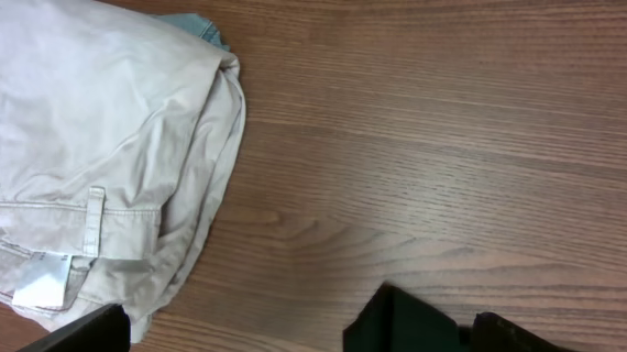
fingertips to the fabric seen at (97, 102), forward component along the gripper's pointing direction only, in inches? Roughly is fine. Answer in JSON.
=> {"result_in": 9}
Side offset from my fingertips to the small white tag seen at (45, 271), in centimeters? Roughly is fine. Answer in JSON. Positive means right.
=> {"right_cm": -20}
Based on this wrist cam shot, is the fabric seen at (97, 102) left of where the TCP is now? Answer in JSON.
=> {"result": true}
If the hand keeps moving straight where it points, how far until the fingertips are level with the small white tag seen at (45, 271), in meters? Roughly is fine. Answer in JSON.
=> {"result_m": 0.15}
